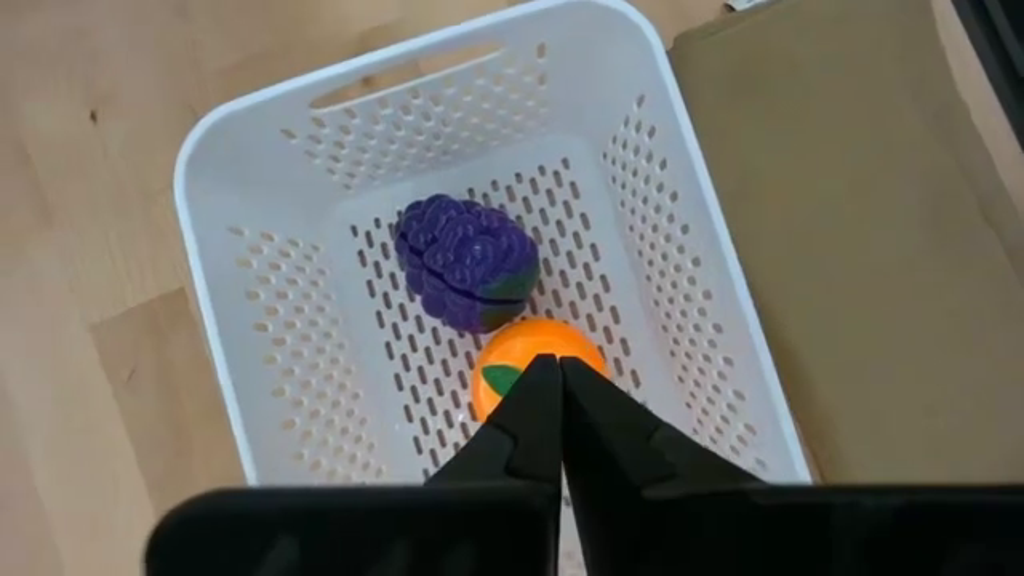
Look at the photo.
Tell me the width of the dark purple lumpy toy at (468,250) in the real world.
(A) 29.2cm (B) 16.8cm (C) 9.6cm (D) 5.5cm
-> (D) 5.5cm
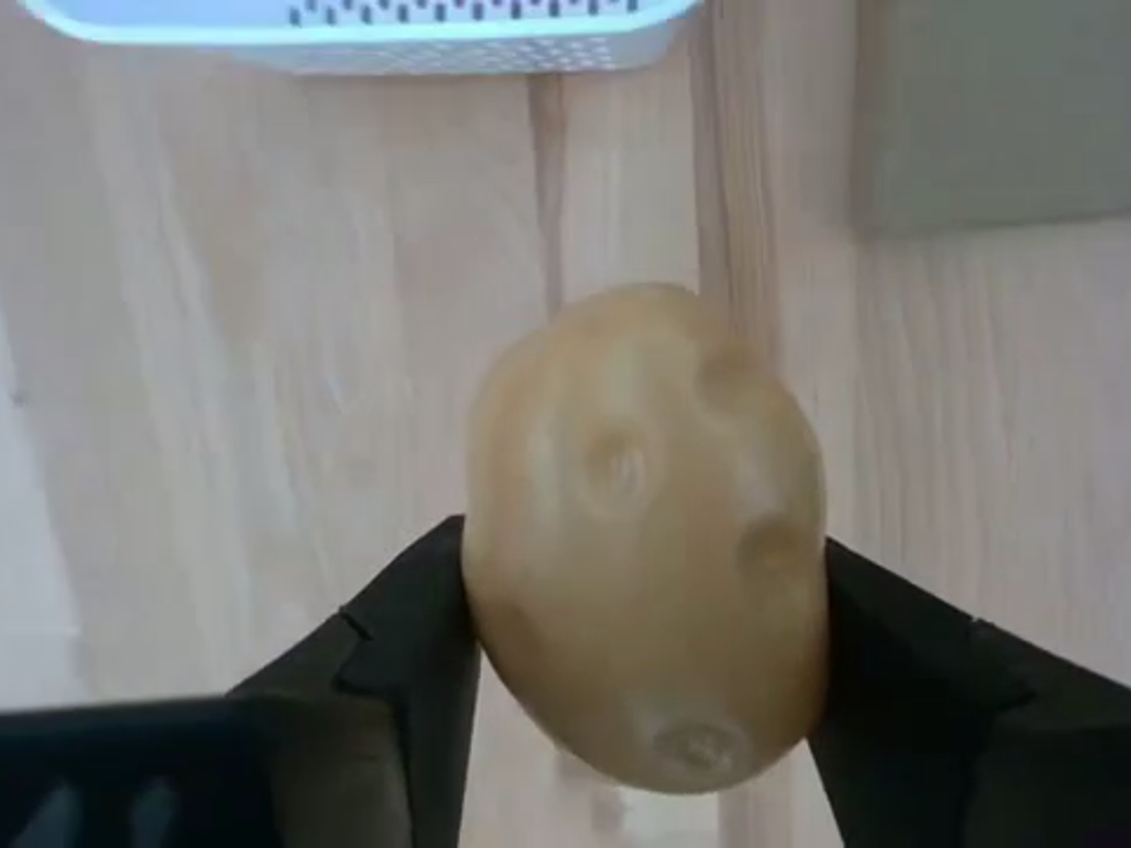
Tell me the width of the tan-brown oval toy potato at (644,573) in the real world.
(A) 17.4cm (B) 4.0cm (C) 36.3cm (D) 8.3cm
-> (B) 4.0cm
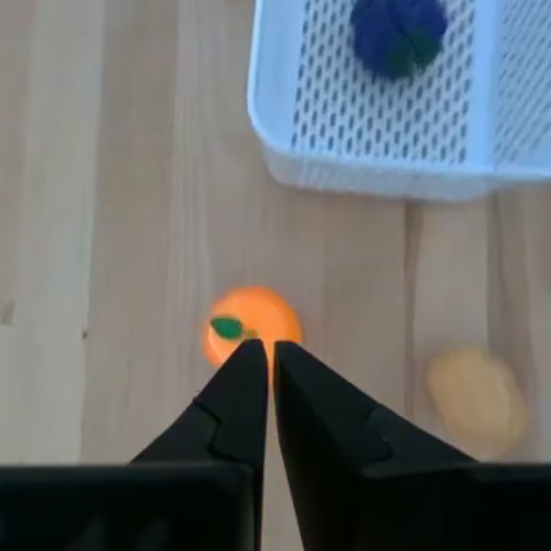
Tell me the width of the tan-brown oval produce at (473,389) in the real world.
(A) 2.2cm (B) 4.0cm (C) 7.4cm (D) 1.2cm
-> (B) 4.0cm
